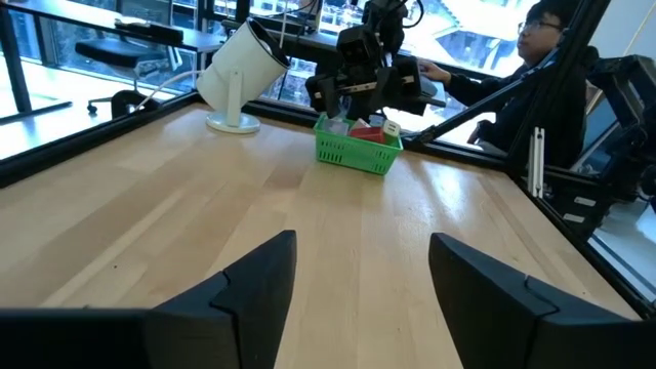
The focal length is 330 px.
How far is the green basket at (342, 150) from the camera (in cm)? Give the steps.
Physical size: about 14.0 cm
Edges: (315, 135), (394, 160)
Apparent size = sqrt((394 - 315)^2 + (160 - 135)^2) = 83 px
Depth = focal length * physical size / apparent size = 330 * 14.0 / 83 = 55.7 cm
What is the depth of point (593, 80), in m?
0.843
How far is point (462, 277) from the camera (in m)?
0.082
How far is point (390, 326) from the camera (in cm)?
28.9
